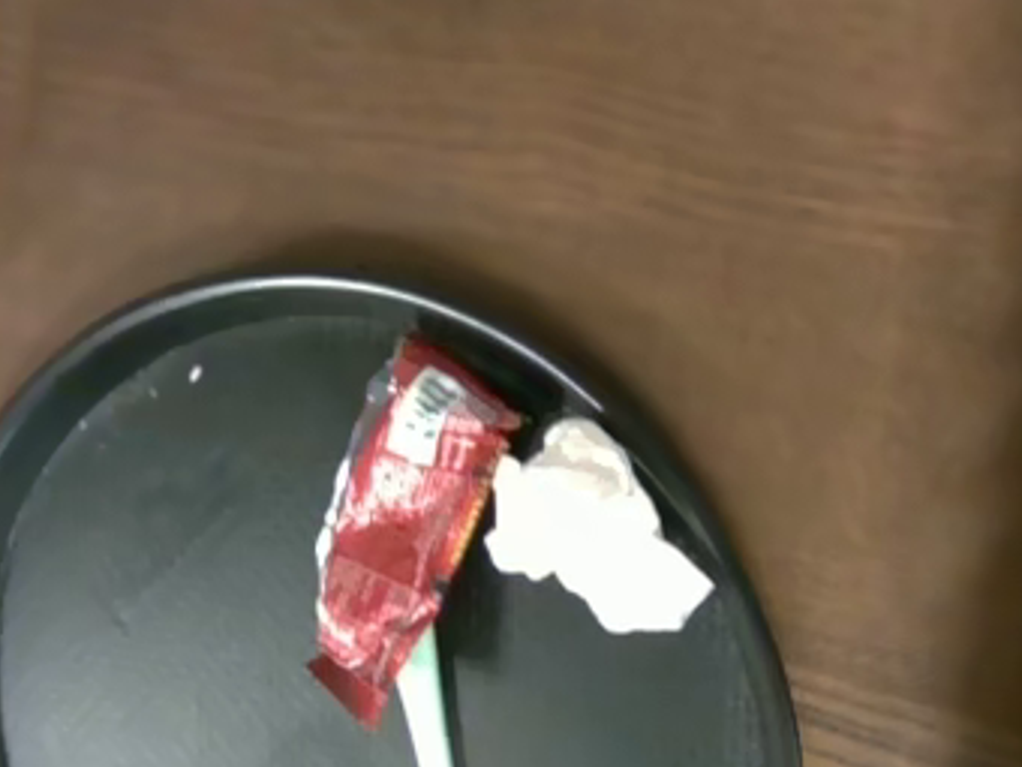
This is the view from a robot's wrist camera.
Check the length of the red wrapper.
The longest measurement of the red wrapper is around 12.3 cm.
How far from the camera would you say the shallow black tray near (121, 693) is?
The camera sees the shallow black tray near (121, 693) at a depth of 39.7 cm.
